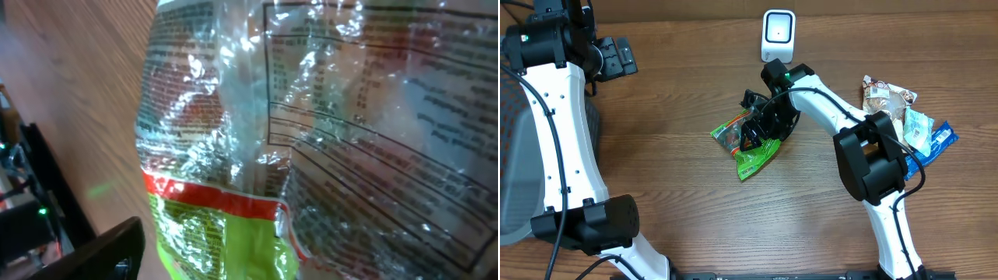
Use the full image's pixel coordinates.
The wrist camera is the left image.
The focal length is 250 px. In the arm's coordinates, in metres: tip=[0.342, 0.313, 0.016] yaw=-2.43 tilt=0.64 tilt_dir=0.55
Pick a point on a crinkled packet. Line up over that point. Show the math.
Crinkled packet: pixel (311, 140)
Where the gripper would land: (246, 231)
Gap right in the picture: about 0.019 m
Gap up in the picture: about 0.037 m
Picture right, in the arm's axes = (cos(yaw), sin(yaw)) = (cos(-2.43), sin(-2.43)) = (-0.757, -0.653)
Picture up, in the arm's axes = (-sin(yaw), cos(yaw)) = (0.653, -0.757)
Move = gap right * picture right + gap up * picture up = 0.019 * (-0.757, -0.653) + 0.037 * (0.653, -0.757) = (0.010, -0.040) m
Goal = tip + move = (0.342, 0.313) + (0.010, -0.040) = (0.352, 0.273) m
Length of the move = sqrt(0.010^2 + (-0.040)^2) = 0.041 m
Lined up to begin with (within 0.02 m)? 0.041 >= 0.02, so no
